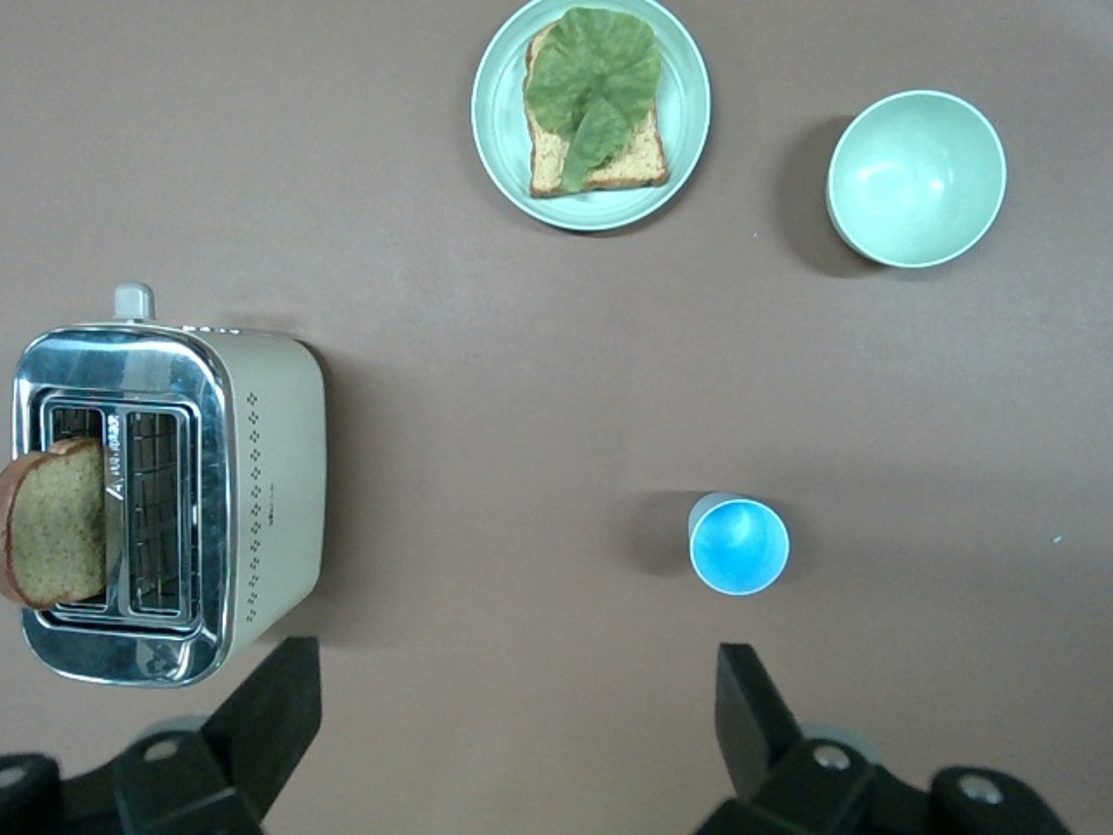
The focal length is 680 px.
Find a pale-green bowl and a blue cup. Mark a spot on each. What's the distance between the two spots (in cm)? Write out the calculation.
Pale-green bowl: at (917, 166), depth ≈ 56.0 cm
Blue cup: at (736, 534), depth ≈ 58.9 cm
Gap across the image ≈ 34.5 cm
Depth gap = 58.9 - 56.0 = 2.9 cm
Straight-line distance = √(gap across the image² + depth gap²) = √(34.5² + 2.9²) = 34.6 cm
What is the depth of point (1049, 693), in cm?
61.3
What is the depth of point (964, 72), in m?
0.564
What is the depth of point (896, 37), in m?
0.564
